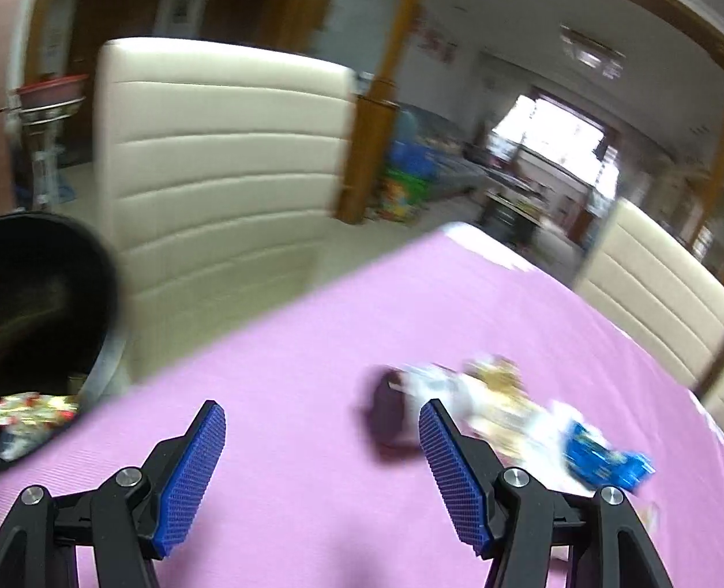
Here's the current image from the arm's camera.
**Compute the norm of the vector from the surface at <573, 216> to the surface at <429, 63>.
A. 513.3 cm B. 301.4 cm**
B. 301.4 cm

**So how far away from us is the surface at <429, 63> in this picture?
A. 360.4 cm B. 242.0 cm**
A. 360.4 cm

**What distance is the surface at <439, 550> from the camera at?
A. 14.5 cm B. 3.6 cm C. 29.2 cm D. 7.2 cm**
A. 14.5 cm

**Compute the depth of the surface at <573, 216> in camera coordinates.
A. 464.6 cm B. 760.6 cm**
A. 464.6 cm

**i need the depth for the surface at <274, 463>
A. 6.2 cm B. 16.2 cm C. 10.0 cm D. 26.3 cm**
B. 16.2 cm

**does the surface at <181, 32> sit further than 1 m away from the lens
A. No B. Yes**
B. Yes

